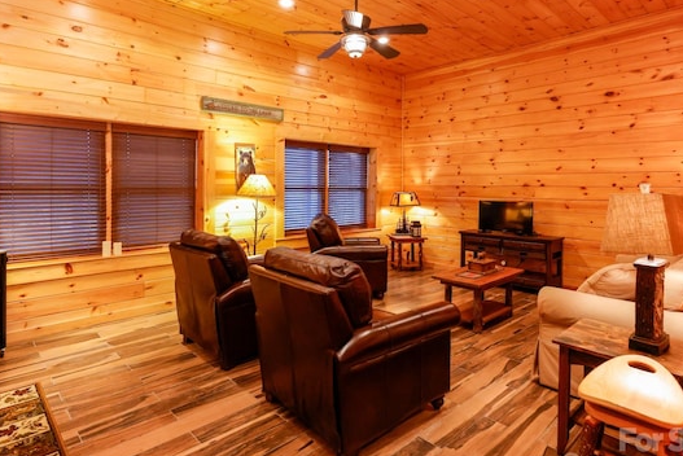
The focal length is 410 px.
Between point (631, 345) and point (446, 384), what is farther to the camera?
point (446, 384)

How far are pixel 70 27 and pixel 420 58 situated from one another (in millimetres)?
4513

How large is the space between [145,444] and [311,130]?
177 inches

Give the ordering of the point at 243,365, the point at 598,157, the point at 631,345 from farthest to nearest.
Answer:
the point at 598,157 → the point at 243,365 → the point at 631,345

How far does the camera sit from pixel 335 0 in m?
4.26

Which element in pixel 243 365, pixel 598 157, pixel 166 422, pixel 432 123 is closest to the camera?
pixel 166 422

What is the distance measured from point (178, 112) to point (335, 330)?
3.54 m

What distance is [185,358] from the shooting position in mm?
3322

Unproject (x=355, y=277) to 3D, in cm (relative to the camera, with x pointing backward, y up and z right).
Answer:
(-207, -25, 7)

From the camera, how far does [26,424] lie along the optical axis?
7.83ft

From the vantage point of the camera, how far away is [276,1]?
14.1ft

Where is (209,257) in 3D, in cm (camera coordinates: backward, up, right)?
(-298, -21, -97)

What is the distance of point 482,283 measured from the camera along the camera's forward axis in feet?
12.7

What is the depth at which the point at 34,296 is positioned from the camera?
3717mm

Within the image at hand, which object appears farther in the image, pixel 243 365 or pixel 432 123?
pixel 432 123

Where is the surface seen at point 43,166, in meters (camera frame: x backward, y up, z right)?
(-3.81, 0.58, -2.80)

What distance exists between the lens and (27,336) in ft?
12.1

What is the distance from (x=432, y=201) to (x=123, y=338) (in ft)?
16.1

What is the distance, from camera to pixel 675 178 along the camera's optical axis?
4502mm

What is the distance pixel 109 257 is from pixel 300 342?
2892 millimetres

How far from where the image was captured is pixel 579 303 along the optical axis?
8.51 ft

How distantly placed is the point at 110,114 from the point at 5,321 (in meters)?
2.08

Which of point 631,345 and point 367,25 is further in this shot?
point 367,25
